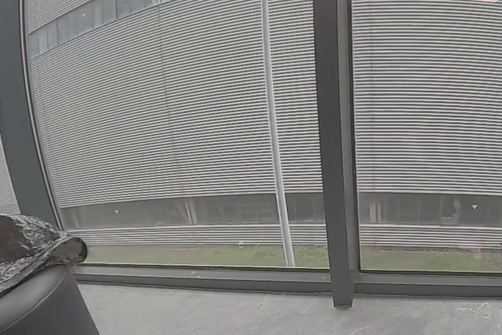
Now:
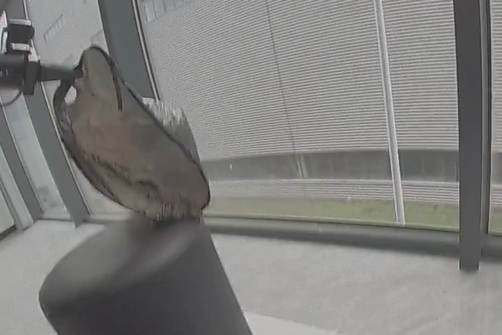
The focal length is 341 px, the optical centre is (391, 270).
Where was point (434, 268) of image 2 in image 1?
[309, 307]
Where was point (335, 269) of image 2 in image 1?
[213, 313]
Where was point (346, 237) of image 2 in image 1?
[223, 281]
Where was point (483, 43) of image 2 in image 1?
[343, 91]
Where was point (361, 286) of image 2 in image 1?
[238, 328]
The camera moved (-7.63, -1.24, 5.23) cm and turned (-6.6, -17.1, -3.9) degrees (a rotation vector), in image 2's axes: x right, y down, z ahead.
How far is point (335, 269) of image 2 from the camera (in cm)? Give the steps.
Match in image 1: (213, 313)
Lens distortion: too large to triangulate
Estimated depth ≈ 116.9 cm
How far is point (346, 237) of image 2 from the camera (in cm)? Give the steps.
Match in image 1: (223, 281)
Lens distortion: too large to triangulate
Estimated depth ≈ 128.1 cm
